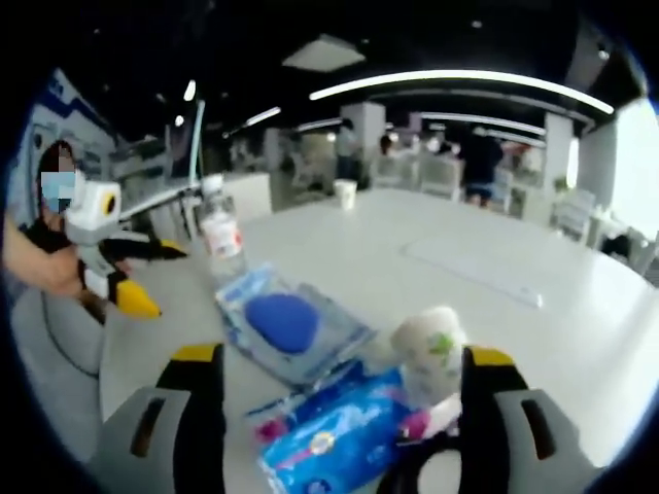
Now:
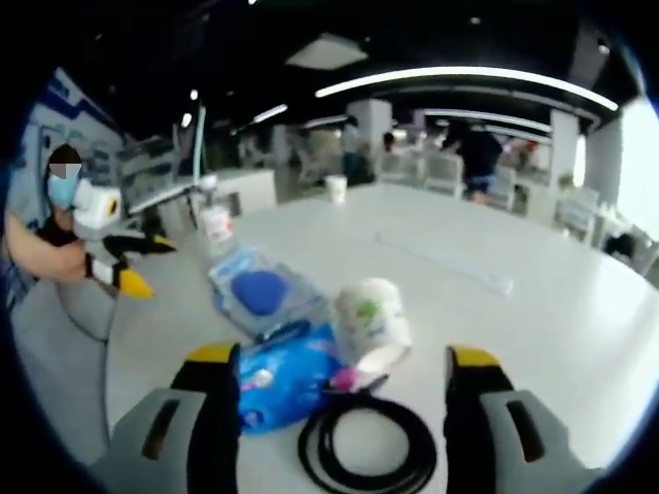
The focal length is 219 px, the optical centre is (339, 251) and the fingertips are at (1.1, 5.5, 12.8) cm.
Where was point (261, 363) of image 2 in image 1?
[319, 428]
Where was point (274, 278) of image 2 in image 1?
[299, 304]
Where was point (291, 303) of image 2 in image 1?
[327, 336]
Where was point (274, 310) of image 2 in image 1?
[307, 346]
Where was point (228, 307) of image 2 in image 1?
[245, 343]
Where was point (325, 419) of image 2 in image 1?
[406, 472]
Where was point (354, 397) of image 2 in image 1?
[431, 443]
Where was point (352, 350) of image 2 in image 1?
[426, 393]
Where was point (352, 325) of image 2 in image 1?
[424, 365]
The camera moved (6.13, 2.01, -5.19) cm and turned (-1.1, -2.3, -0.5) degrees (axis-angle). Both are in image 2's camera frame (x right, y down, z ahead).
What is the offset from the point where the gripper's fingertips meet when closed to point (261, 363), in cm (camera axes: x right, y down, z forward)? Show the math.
In image 1: (319, 428)
Lens distortion: too large to triangulate
Depth by eye ≈ 17.2 cm
Right of the camera ≈ -7.1 cm
Down from the camera ≈ 10.3 cm
From the fingertips = (right, down, depth) - fingertips = (-7.1, 10.3, 17.2) - (1.1, 5.5, 12.8) = (-8.2, 4.8, 4.4) cm
Would closing now pinch that exact spot? no
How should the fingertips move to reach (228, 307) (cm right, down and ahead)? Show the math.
In image 1: (245, 343)
Lens distortion: too large to triangulate
Depth by eye ≈ 27.5 cm
Right of the camera ≈ -15.9 cm
Down from the camera ≈ 8.0 cm
From the fingertips = (right, down, depth) - fingertips = (-15.9, 8.0, 27.5) - (1.1, 5.5, 12.8) = (-17.0, 2.5, 14.7) cm
Would closing now pinch that exact spot? no
